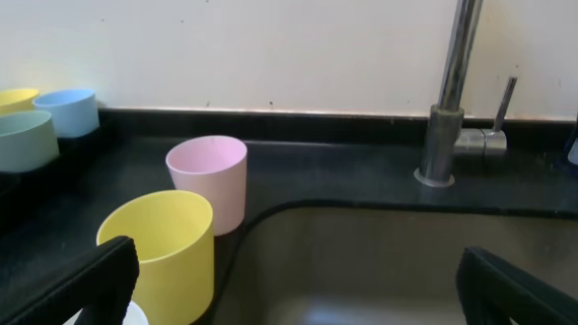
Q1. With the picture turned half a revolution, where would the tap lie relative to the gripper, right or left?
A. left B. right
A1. A

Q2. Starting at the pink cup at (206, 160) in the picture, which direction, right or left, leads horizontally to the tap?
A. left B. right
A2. B

